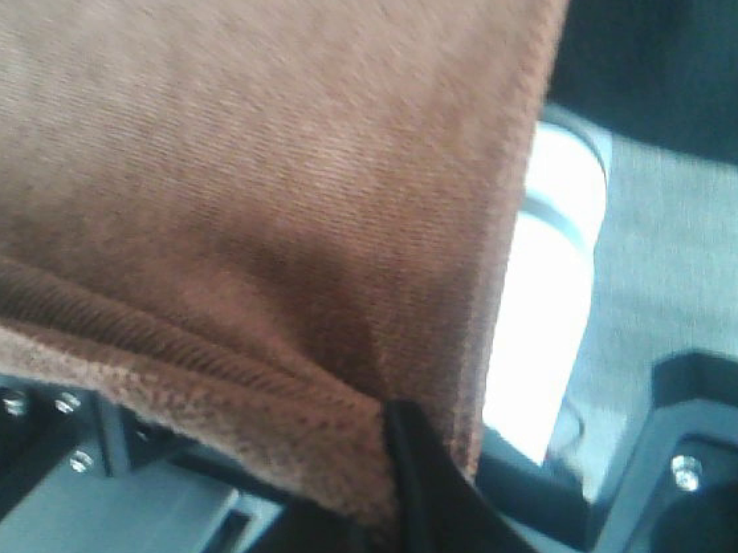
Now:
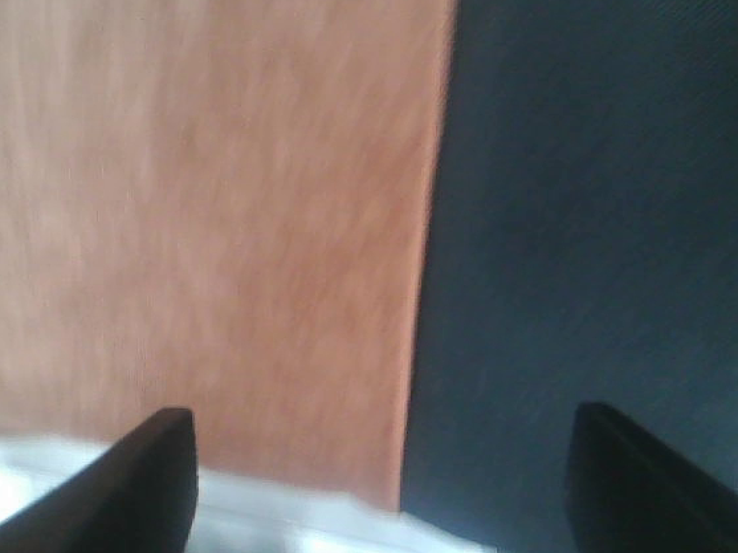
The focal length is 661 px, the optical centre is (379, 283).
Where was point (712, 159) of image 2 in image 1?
out of view
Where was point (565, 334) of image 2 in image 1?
out of view
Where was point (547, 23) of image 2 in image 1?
out of view
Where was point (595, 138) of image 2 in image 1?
out of view
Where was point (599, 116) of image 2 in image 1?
out of view
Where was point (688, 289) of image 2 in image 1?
out of view
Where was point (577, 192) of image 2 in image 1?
out of view
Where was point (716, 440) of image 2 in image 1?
out of view
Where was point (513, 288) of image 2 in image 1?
out of view
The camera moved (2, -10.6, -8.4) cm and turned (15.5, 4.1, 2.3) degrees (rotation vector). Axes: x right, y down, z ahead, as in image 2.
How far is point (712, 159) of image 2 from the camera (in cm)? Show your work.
Match in image 1: out of view, so can't triangulate
Estimated depth ≈ 22.1 cm
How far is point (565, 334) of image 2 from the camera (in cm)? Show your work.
Match in image 1: out of view, so can't triangulate
Estimated depth ≈ 24.8 cm
